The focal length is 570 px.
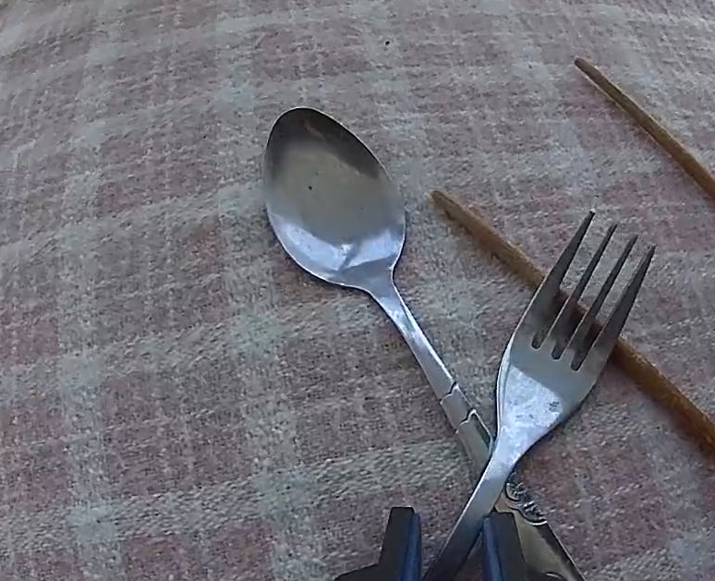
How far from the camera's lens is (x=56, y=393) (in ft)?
0.43

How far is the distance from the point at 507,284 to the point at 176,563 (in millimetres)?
108

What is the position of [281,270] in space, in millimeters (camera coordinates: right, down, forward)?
(-20, -6, 147)

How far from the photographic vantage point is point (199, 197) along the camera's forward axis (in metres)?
0.16

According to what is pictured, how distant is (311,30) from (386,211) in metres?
0.08

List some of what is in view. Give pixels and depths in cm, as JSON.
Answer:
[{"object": "steel spoon", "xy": [333, 207], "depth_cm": 15.2}, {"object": "pink checked cloth", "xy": [29, 354], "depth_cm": 13.7}, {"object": "steel fork", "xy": [546, 392], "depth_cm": 13.3}]

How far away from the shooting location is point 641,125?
173 mm

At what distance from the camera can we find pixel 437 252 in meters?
0.15

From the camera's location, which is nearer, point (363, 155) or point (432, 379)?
point (432, 379)

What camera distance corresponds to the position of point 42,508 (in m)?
0.12

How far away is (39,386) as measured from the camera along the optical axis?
0.13 m

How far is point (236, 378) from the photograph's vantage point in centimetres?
13.4

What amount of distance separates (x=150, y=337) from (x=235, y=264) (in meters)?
0.03

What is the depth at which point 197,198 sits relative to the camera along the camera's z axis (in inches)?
6.13

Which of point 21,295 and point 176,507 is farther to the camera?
point 21,295

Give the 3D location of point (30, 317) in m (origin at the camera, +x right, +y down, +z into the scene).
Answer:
(-0.092, 0.004, 0.141)

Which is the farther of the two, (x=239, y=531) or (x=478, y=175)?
(x=478, y=175)

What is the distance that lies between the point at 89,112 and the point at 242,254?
0.271 ft
